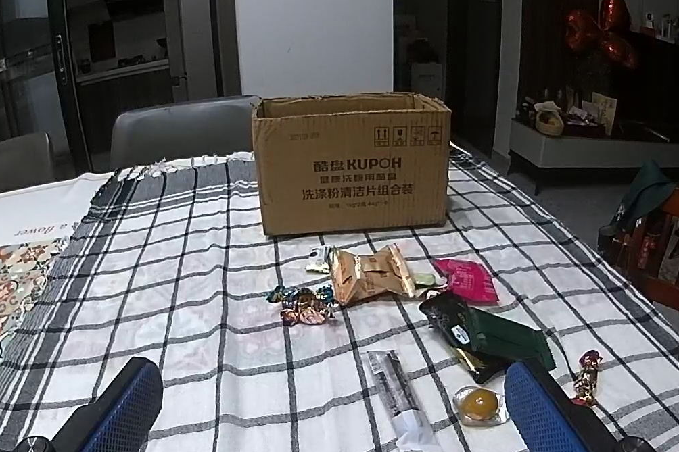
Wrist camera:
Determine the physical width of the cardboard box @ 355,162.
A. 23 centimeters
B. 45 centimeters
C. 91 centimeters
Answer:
A
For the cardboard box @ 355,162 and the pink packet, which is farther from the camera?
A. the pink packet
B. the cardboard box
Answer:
B
